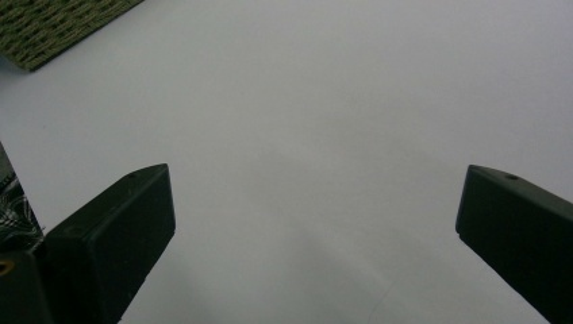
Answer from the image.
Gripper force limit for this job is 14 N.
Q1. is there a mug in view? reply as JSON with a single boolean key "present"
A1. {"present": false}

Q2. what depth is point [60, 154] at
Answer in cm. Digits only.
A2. 25.9

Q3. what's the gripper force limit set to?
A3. The gripper force limit is 14 N.

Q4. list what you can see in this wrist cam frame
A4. Two dark gripper fingers, a pale flat surface, a green woven-textured item at the top left, and a bit of dark patterned material at the left edge.

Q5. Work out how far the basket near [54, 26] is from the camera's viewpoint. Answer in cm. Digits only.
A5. 31.8

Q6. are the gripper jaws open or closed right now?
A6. The gripper jaws are open.

